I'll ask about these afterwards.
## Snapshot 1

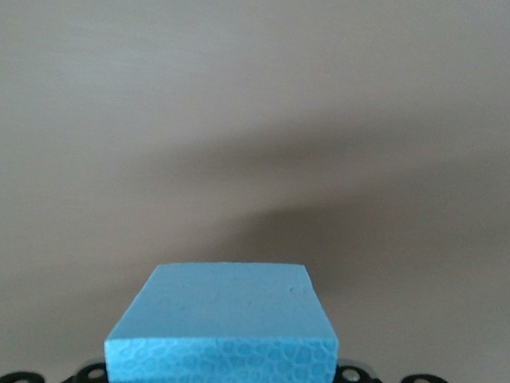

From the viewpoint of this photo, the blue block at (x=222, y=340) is 10.5 centimeters away.
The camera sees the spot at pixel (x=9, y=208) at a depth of 27.5 centimeters.
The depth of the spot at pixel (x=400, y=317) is 32.1 centimeters.
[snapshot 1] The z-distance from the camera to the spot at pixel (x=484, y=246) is 31.0 centimeters.
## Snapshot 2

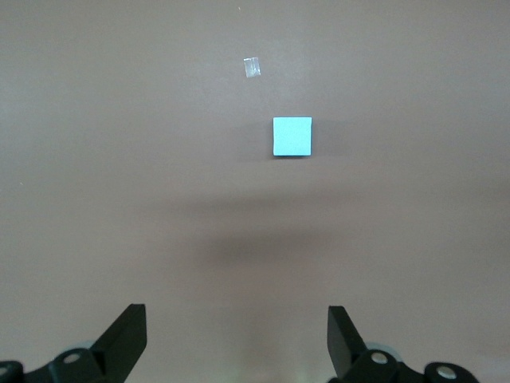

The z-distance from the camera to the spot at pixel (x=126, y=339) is 12.8 centimeters.
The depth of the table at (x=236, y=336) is 63.3 centimeters.
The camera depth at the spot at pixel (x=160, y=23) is 50.0 centimeters.
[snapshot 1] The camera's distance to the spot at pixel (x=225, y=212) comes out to 28.8 centimeters.
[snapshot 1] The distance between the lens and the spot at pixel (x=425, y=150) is 28.7 centimeters.
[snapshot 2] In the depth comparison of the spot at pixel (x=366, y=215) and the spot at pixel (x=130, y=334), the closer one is the spot at pixel (x=130, y=334).
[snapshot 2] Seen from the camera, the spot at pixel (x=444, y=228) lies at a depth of 57.1 centimeters.
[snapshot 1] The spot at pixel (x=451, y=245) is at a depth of 30.8 centimeters.
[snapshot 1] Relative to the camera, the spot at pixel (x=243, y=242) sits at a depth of 29.5 centimeters.
